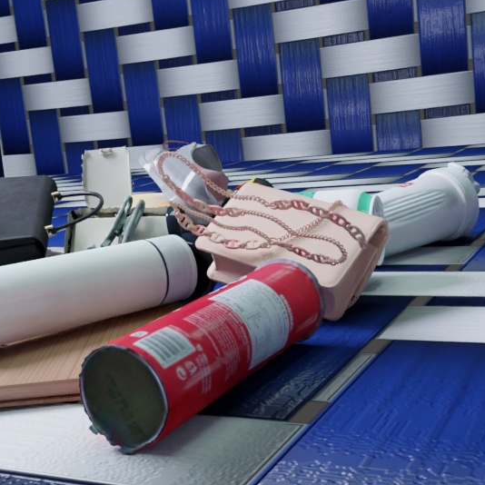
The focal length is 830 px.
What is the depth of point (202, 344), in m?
0.559
